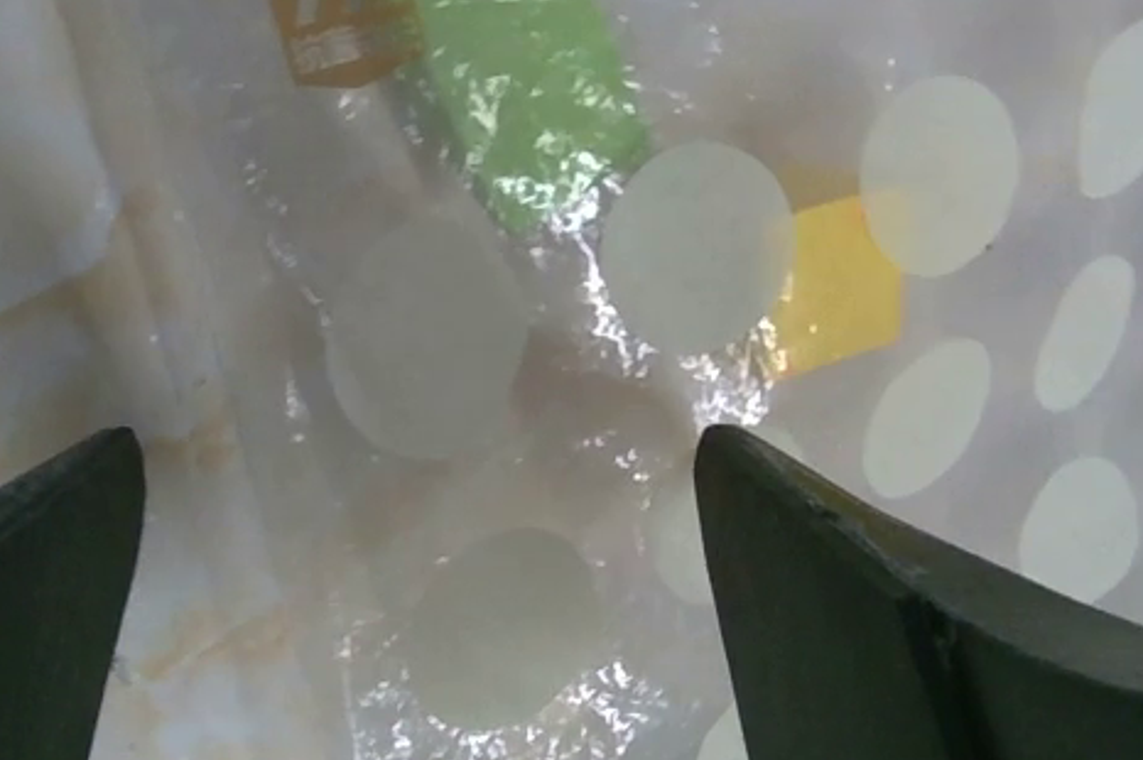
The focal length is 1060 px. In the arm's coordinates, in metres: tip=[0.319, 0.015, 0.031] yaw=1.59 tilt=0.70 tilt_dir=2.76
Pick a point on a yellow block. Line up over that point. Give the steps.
Yellow block: pixel (837, 315)
Going straight down, the gripper lands at: (384, 407)
Offset right in the picture ≈ 0.085 m
Offset up in the picture ≈ 0.008 m
Picture right, in the arm's axes = (cos(yaw), sin(yaw)) = (cos(1.59), sin(1.59)) = (-0.019, 1.000)
Picture up, in the arm's axes = (-sin(yaw), cos(yaw)) = (-1.000, -0.019)
Move = offset right × picture right + offset up × picture up = 0.085 × (-0.019, 1.000) + 0.008 × (-1.000, -0.019) = (-0.010, 0.085) m
Target = tip + move = (0.319, 0.015) + (-0.010, 0.085) = (0.309, 0.100) m
Length of the move = √((-0.010)² + 0.085²) = 0.086 m
Already lined up (within 0.02 m)? 0.086 ≥ 0.02, so no
